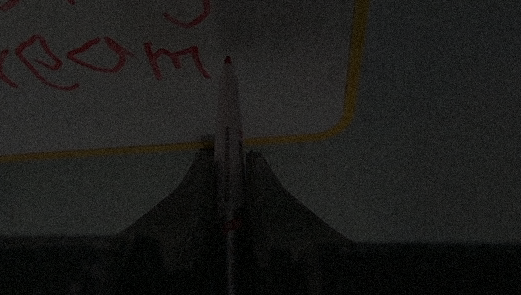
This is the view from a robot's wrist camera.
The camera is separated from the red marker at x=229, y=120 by 15.3 cm.
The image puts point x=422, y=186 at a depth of 26.1 cm.
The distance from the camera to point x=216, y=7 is 17.0 cm.
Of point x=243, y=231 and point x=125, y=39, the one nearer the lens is point x=243, y=231.
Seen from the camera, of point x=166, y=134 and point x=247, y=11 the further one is point x=166, y=134.
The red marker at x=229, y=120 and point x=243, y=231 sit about 5.3 cm from each other.
